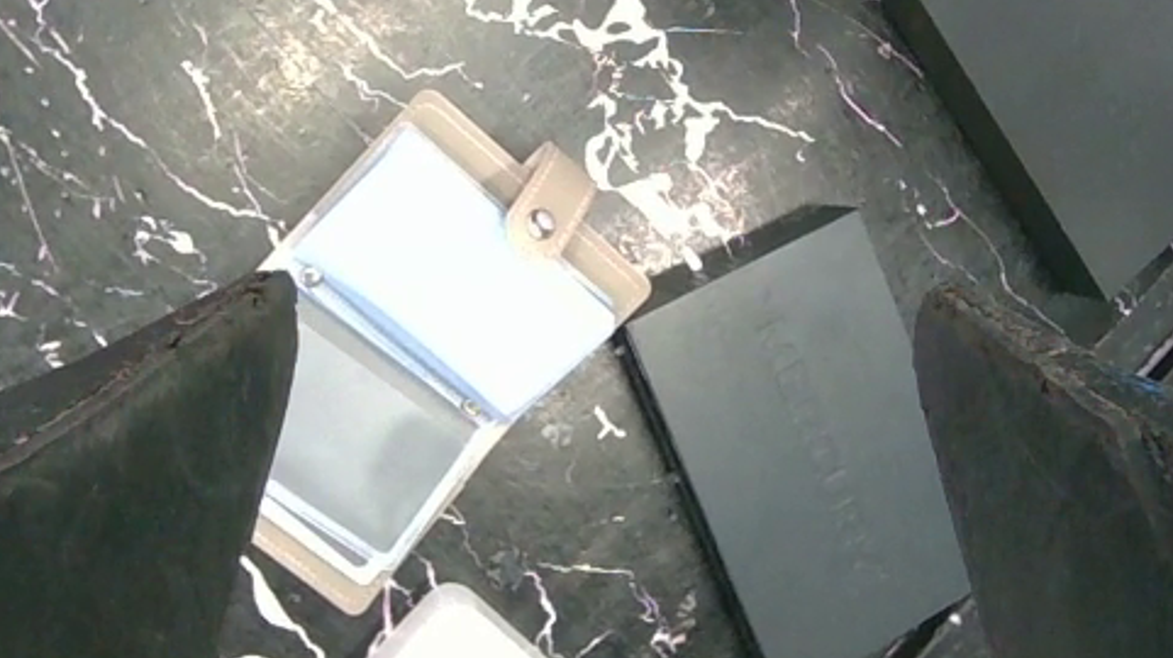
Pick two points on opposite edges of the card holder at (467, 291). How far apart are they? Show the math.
Actual size ≈ 10.2 cm
Edges: (288, 238), (503, 433)
Size in pixels = sqrt((503 - 288)^2 + (433 - 238)^2) = 290 px
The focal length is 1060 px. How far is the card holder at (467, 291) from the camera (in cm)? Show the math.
Depth = focal length * actual size / size in pixels = 1060 * 10.2 / 290 = 37.3 cm
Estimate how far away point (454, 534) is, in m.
0.378
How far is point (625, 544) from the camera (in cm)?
39.6
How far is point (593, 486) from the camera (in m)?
0.392
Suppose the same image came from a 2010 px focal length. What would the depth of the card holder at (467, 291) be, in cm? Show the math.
Depth = focal length * actual size / size in pixels = 2010 * 10.2 / 290 = 70.7 cm
